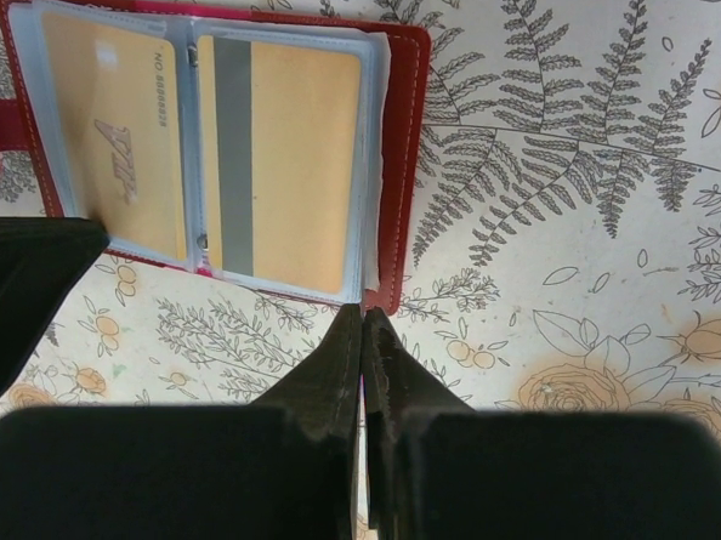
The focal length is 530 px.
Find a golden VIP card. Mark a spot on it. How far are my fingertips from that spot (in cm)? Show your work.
Where the fingertips would meet: pixel (363, 319), depth: about 14.9 cm
Golden VIP card: pixel (113, 63), depth: about 17.7 cm
Forward = object depth - fingertip depth = 17.7 - 14.9 = 2.8 cm
Right of the fingertips: about -8.5 cm
Down from the fingertips: about -8.3 cm
Distance = sqrt(forward^2 + right^2 + down^2) = sqrt(2.8^2 + (-8.5)^2 + (-8.3)^2) = 12.2 cm
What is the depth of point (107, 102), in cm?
18.5
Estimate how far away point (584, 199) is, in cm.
16.8
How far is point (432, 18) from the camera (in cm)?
15.7
